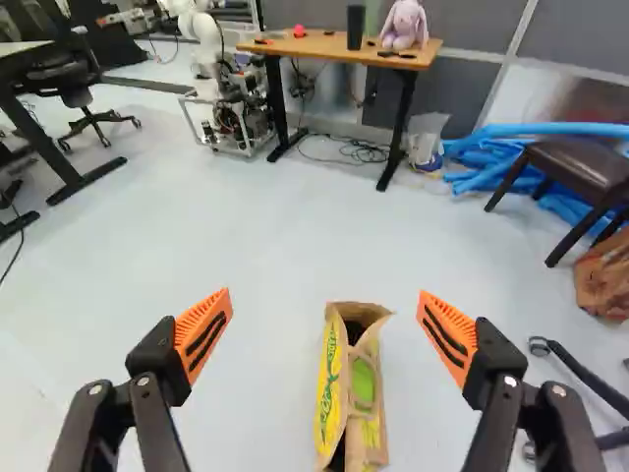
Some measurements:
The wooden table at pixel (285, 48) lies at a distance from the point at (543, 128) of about one hundred thirty-four centimetres.
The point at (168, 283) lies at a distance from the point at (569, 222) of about two hundred thirteen centimetres.
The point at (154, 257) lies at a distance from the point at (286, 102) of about one hundred forty-five centimetres.
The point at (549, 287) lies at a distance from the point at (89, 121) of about three hundred fifty-one centimetres.
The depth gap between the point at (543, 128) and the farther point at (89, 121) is eighty-six centimetres.
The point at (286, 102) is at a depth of one hundred eighty-four centimetres.
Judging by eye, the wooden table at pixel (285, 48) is one hundred ten centimetres from the camera.
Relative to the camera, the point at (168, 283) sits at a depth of one hundred eleven centimetres.
